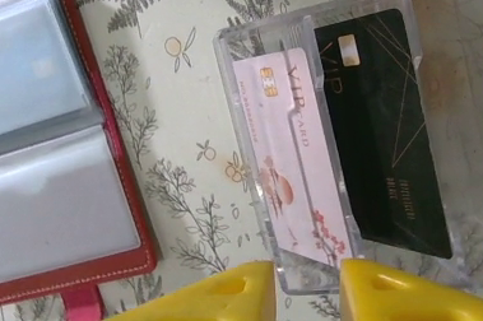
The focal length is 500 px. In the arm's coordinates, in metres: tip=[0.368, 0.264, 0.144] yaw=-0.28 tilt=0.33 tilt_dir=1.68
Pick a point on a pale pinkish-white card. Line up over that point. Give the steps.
Pale pinkish-white card: pixel (293, 167)
Where the gripper would land: (335, 161)
Gap right in the picture ≈ -0.018 m
Gap up in the picture ≈ -0.007 m
Picture right, in the arm's axes = (cos(yaw), sin(yaw)) = (cos(-0.28), sin(-0.28)) = (0.961, -0.276)
Picture up, in the arm's axes = (-sin(yaw), cos(yaw)) = (0.276, 0.961)
Move = gap right × picture right + gap up × picture up = -0.018 × (0.961, -0.276) + (-0.007) × (0.276, 0.961) = (-0.019, -0.002) m
Target = tip + move = (0.368, 0.264) + (-0.019, -0.002) = (0.349, 0.262) m
Length of the move = √((-0.019)² + (-0.002)²) = 0.019 m
Lined up before the move (within 0.02 m)? 0.019 < 0.02, so yes
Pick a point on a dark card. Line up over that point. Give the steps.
Dark card: pixel (370, 82)
Where the gripper would land: (335, 161)
Gap right in the picture ≈ 0.013 m
Gap up in the picture ≈ 0.029 m
Picture right, in the arm's axes = (cos(yaw), sin(yaw)) = (cos(-0.28), sin(-0.28)) = (0.961, -0.276)
Picture up, in the arm's axes = (-sin(yaw), cos(yaw)) = (0.276, 0.961)
Move = gap right × picture right + gap up × picture up = 0.013 × (0.961, -0.276) + 0.029 × (0.276, 0.961) = (0.020, 0.024) m
Target = tip + move = (0.368, 0.264) + (0.020, 0.024) = (0.388, 0.288) m
Length of the move = √(0.020² + 0.024²) = 0.031 m
Lined up before the move (within 0.02 m)? 0.031 ≥ 0.02, so no
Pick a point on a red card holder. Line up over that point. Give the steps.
Red card holder: pixel (138, 260)
Where the gripper would land: (335, 161)
Gap right in the picture ≈ -0.098 m
Gap up in the picture ≈ -0.062 m
Picture right, in the arm's axes = (cos(yaw), sin(yaw)) = (cos(-0.28), sin(-0.28)) = (0.961, -0.276)
Picture up, in the arm's axes = (-sin(yaw), cos(yaw)) = (0.276, 0.961)
Move = gap right × picture right + gap up × picture up = -0.098 × (0.961, -0.276) + (-0.062) × (0.276, 0.961) = (-0.111, -0.033) m
Target = tip + move = (0.368, 0.264) + (-0.111, -0.033) = (0.257, 0.231) m
Length of the move = √((-0.111)² + (-0.033)²) = 0.116 m
Lined up before the move (within 0.02 m)? 0.116 ≥ 0.02, so no
